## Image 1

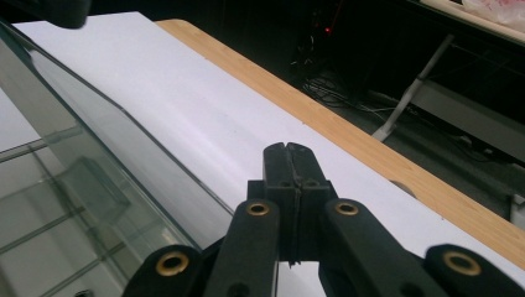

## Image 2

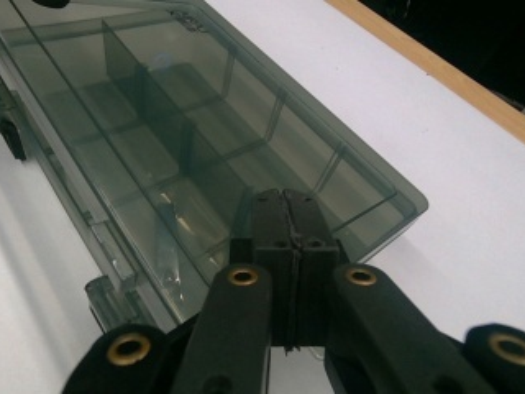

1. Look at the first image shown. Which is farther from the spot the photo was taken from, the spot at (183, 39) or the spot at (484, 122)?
the spot at (484, 122)
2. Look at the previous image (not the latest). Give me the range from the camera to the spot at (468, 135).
1.70m
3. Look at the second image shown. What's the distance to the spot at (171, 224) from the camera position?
0.18m
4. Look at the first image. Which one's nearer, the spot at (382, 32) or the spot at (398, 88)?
the spot at (382, 32)
